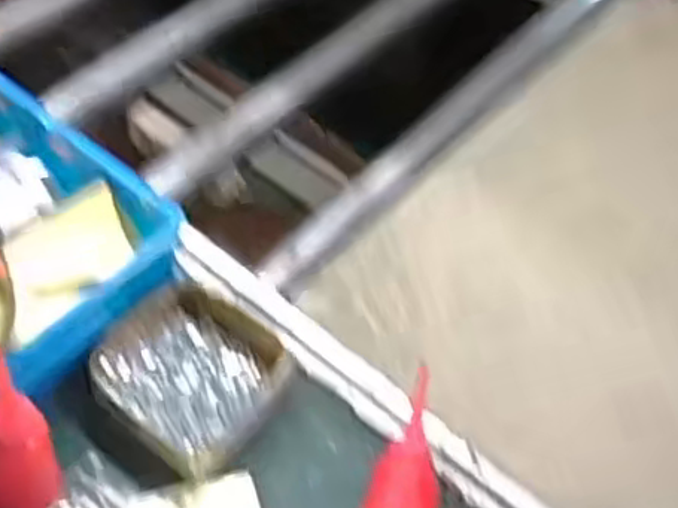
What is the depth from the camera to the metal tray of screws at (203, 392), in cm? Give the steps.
Edge pixels: (119, 321), (257, 432)
Physical size across the view ≈ 12.7 cm
Size in pixels = √((257 − 119)² + (432 − 321)²) = 177 px
Focal length ≈ 940 px
Distance from the camera = focal length × physical size / size in pixels = 940 × 12.7 / 177 = 67.4 cm
